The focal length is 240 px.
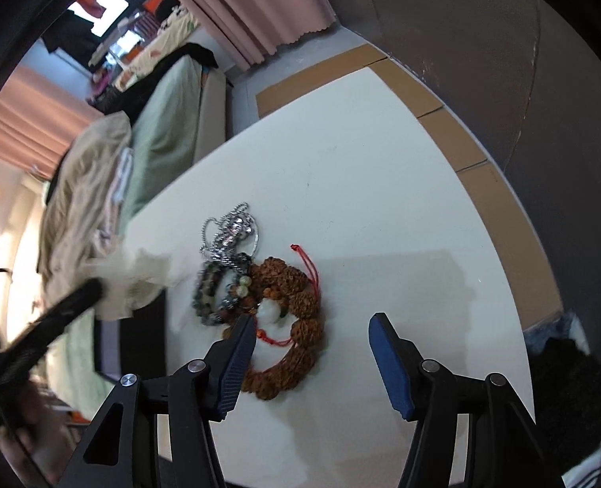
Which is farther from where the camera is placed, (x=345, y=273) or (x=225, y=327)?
(x=225, y=327)

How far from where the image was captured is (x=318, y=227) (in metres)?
0.177

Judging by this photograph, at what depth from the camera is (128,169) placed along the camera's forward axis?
48.2 cm

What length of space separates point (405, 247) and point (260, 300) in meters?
0.105

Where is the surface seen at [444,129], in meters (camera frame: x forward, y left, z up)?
(0.610, -0.446, 0.367)

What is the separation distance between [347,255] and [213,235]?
138 mm

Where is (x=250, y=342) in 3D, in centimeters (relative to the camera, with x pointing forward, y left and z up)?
(10.3, 2.3, -4.4)

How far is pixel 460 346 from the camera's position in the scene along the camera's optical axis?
10.6 centimetres

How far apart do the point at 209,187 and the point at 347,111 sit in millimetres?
170

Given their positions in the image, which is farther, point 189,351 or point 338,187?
point 189,351

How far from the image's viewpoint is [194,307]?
0.689 feet

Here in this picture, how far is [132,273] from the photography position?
15.5 cm

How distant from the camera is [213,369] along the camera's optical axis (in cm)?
7.4

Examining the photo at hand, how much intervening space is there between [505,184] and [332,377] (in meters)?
0.684

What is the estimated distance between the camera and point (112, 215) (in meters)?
0.410

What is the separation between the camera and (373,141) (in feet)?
0.581

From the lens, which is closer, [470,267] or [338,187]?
[470,267]
